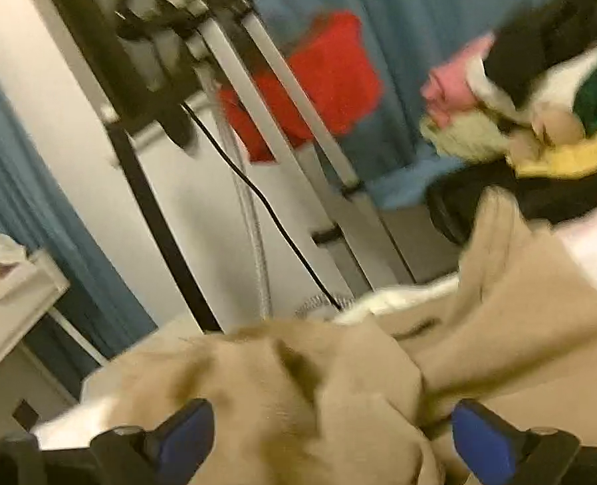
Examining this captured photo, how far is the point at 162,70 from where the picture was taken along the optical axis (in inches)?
57.92

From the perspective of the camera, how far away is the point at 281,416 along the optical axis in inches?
6.70

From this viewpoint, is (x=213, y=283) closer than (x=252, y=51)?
No

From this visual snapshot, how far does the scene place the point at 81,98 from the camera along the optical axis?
4.597 feet

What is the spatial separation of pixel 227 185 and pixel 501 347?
130.7 cm

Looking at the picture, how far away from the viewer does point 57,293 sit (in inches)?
55.96

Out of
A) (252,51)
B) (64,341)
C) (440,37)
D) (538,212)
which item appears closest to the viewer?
(538,212)

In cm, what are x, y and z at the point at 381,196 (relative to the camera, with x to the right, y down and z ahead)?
(17.6, -9.9, 103.1)

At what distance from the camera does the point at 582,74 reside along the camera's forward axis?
26.85 inches

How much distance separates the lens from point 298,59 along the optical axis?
874mm

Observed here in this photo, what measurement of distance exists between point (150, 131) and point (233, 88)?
2.507 ft

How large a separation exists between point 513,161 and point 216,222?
0.92 metres

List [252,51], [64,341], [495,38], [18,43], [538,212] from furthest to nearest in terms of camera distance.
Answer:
[64,341] > [18,43] > [252,51] > [495,38] > [538,212]

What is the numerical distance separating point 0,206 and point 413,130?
1338 mm

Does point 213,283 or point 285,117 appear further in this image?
point 213,283

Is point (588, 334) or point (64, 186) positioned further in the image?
point (64, 186)

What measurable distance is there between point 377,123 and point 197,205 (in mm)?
614

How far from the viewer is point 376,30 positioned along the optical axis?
112.6 cm

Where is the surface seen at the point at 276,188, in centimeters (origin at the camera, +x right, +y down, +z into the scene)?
(-5.0, -12.6, 113.5)

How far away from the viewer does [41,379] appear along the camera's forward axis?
159.7cm

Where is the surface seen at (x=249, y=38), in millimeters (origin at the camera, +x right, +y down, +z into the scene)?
(-95, -385, 870)

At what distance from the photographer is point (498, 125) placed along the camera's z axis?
89.5cm

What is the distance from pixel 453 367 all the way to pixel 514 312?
0.03 meters
